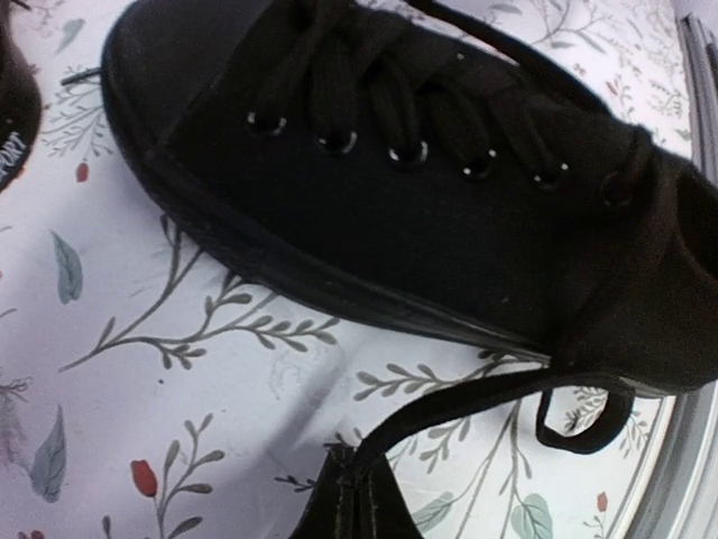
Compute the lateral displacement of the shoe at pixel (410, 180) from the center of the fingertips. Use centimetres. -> right: 1.1cm
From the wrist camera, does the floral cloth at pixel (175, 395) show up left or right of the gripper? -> left
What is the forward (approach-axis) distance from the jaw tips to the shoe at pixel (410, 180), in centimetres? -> 1.9cm
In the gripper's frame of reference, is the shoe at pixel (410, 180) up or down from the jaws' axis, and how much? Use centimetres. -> up: 6.9cm
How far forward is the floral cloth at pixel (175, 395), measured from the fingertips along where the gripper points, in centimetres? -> 0.6cm
